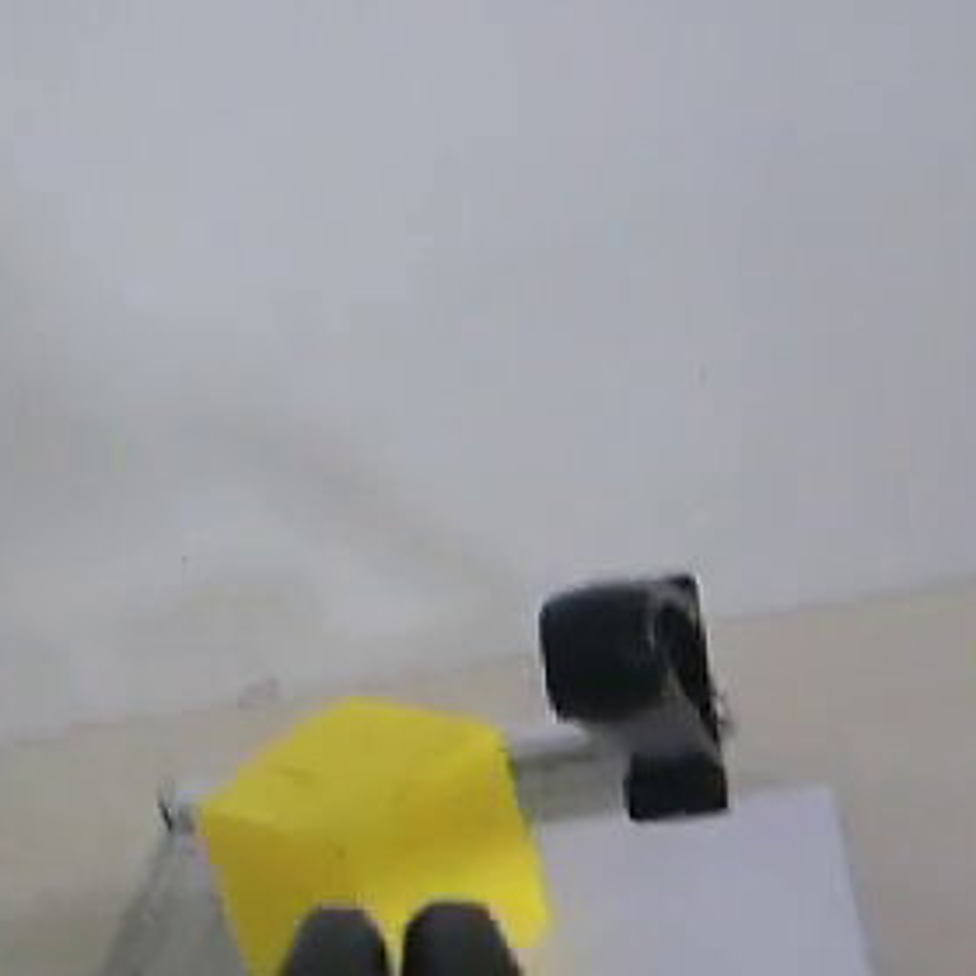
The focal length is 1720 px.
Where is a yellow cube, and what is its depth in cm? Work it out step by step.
Position in the image: (379, 806)
Edge pixels: (210, 856), (518, 811)
Span in pixels = sqrt((518 - 210)^2 + (856 - 811)^2) = 311 px
Physical span: about 8.2 cm
Distance = focal length * physical span / span in pixels = 1720 * 8.2 / 311 = 45.4 cm
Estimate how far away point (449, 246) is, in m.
0.65
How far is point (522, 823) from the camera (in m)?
0.46
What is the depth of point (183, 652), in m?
0.73
